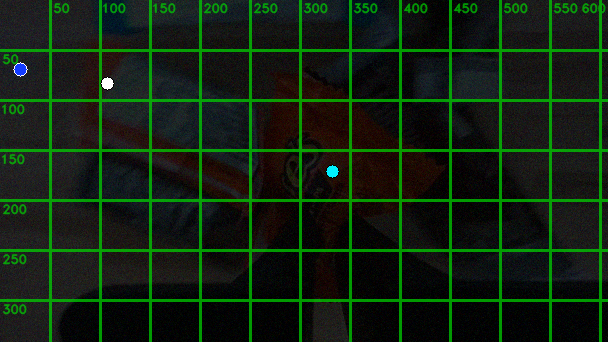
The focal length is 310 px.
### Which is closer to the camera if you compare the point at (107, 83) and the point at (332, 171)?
point at (332, 171)

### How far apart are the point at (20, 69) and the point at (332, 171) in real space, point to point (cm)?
13.5

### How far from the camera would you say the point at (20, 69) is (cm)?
12.5

